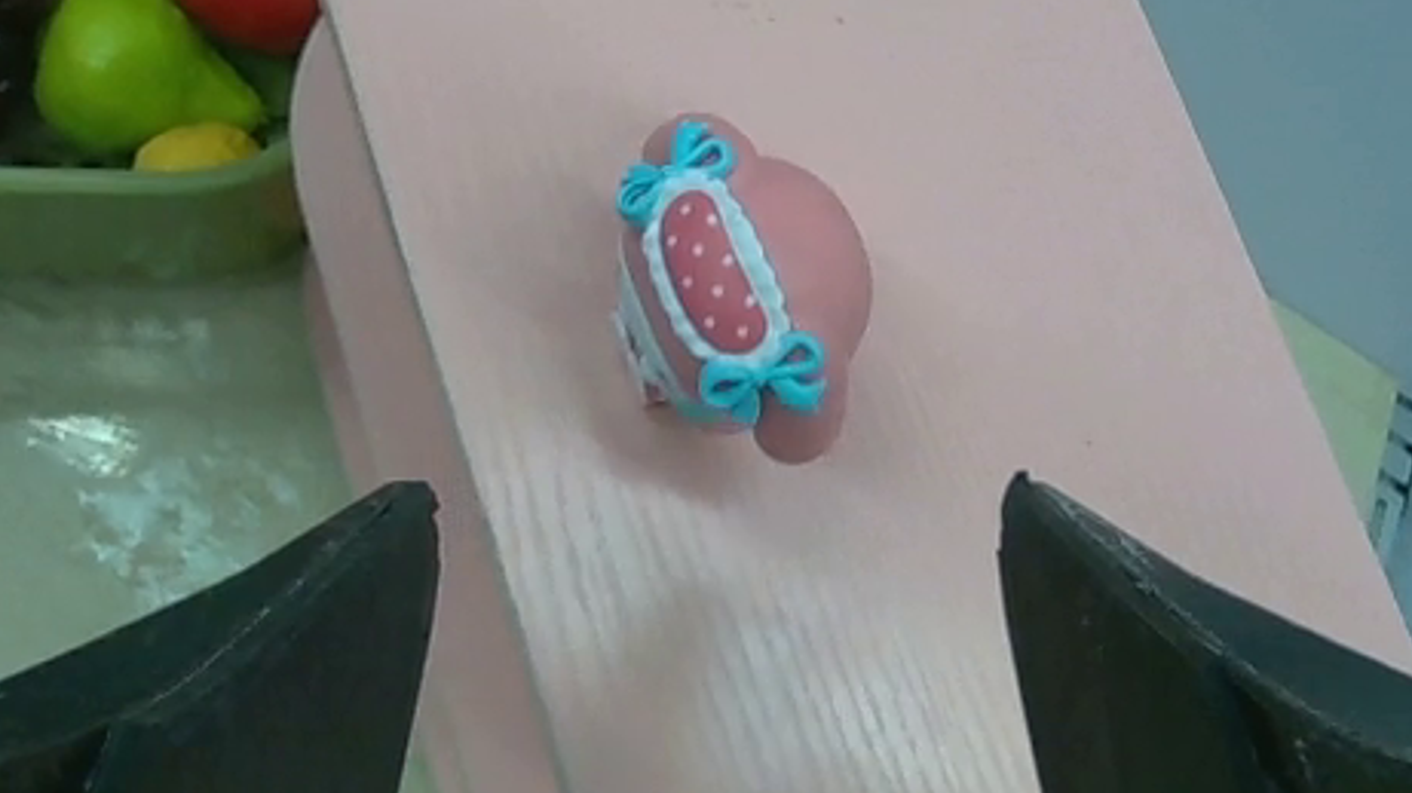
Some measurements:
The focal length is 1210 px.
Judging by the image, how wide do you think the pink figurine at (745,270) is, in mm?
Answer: 40 mm
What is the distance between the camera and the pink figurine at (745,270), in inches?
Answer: 7.1 in
